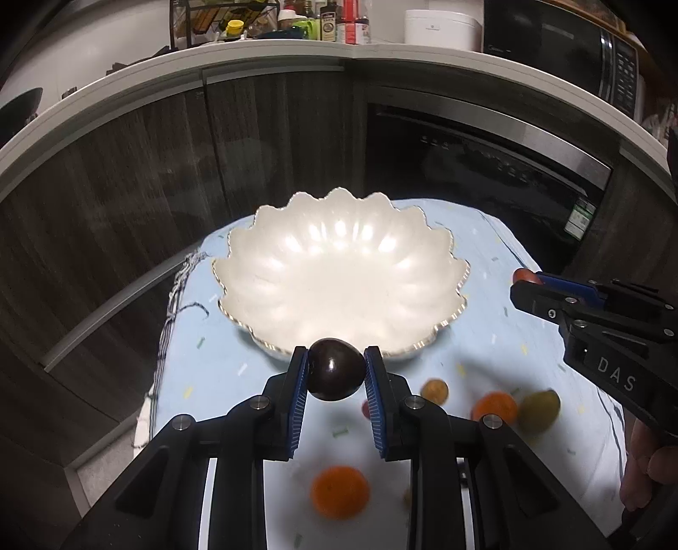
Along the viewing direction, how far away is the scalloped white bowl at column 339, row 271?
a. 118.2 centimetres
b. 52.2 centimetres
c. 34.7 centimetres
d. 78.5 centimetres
c
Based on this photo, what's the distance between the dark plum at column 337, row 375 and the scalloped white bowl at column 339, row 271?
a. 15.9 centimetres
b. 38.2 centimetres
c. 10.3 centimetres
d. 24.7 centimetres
d
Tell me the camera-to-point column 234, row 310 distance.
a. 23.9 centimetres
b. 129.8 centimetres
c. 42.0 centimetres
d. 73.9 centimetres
a
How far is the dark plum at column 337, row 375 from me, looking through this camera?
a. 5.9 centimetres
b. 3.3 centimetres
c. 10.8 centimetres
c
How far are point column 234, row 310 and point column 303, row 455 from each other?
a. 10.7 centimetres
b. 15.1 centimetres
b
